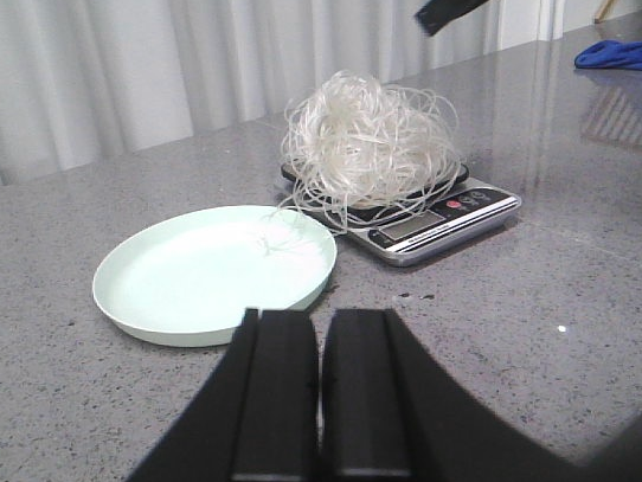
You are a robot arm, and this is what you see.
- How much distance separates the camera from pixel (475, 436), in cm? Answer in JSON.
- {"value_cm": 7.5}
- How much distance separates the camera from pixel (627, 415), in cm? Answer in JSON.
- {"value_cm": 31.2}
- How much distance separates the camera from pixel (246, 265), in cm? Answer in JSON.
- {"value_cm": 47.0}
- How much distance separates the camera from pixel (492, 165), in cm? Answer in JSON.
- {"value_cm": 62.4}
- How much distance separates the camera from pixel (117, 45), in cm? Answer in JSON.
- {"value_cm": 74.2}
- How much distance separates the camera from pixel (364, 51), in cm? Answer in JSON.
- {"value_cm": 95.5}
